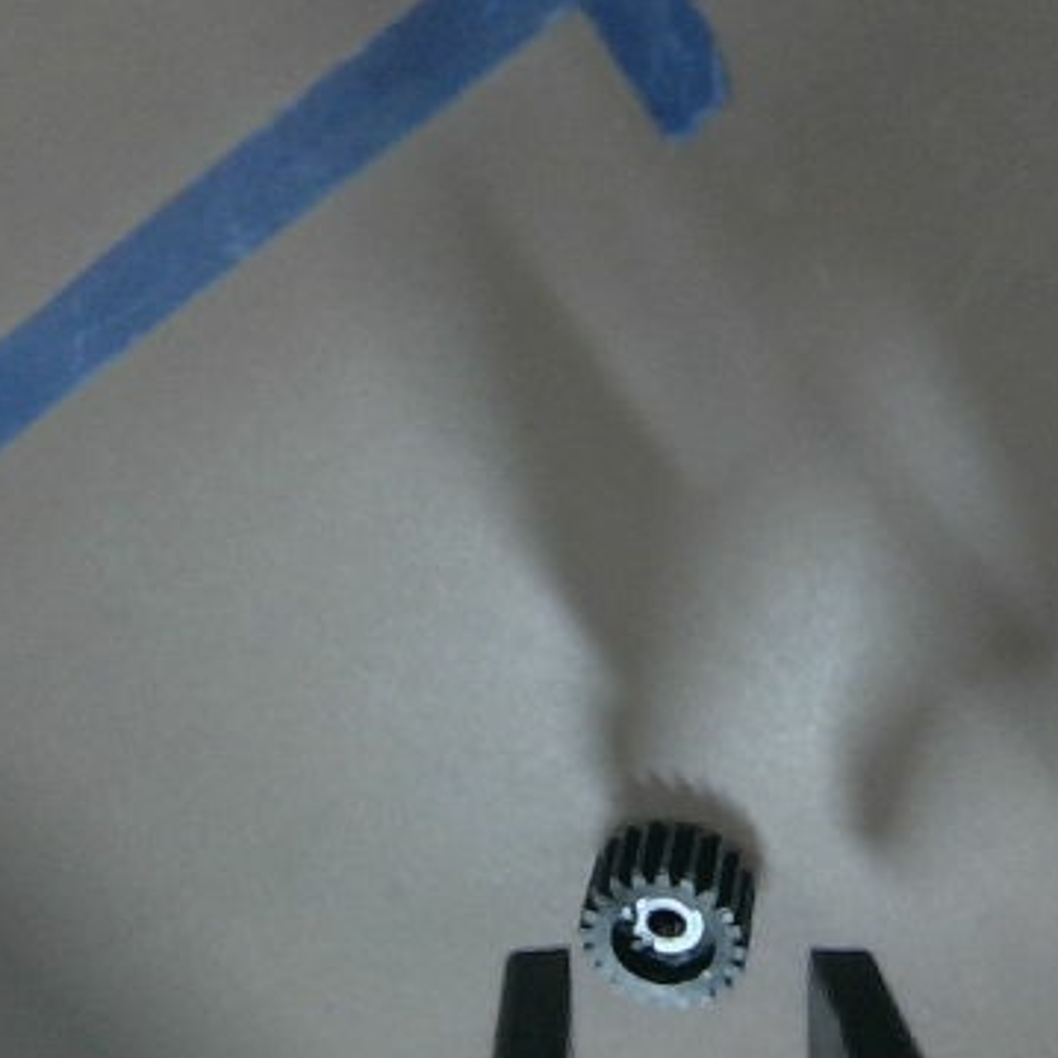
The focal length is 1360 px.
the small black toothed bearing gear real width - 2.1 cm
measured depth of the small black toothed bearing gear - 16.8 cm
